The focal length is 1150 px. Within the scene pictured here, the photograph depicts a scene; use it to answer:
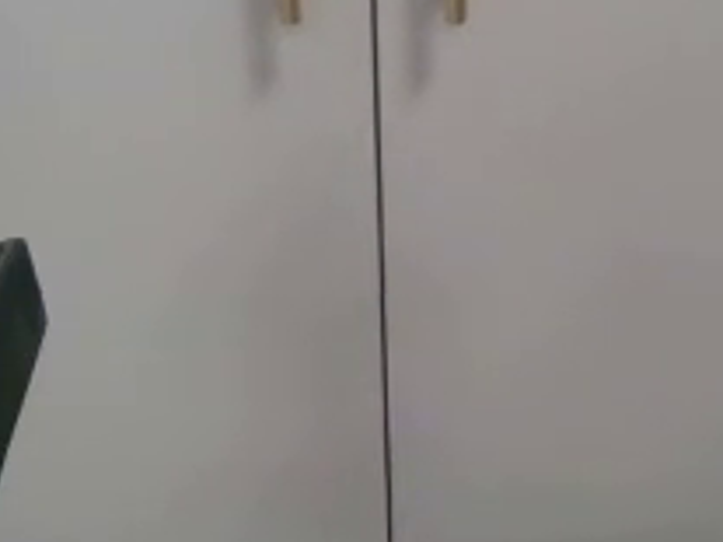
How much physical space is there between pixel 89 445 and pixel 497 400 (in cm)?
27.5

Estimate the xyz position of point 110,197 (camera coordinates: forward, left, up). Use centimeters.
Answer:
(65.7, 14.4, 4.1)

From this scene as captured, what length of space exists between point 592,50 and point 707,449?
0.979 ft

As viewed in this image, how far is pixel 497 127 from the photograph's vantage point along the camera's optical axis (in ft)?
2.049

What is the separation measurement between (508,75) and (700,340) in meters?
0.217

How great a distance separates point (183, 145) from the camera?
637 mm

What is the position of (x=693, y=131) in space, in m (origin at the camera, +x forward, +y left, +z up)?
(0.622, -0.182, 0.076)

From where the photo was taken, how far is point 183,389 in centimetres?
73.3

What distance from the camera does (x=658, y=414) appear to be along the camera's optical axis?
0.731m

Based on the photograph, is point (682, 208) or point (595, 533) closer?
point (682, 208)

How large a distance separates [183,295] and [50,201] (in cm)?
9.6

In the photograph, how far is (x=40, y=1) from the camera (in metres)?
0.595

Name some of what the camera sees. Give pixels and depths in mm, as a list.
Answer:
- double cabinet doors [389, 99]: 618 mm

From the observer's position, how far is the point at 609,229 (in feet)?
2.154

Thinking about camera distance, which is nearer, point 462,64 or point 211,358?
point 462,64

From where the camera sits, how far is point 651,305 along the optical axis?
2.246 feet

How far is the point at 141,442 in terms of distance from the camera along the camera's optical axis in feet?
2.489
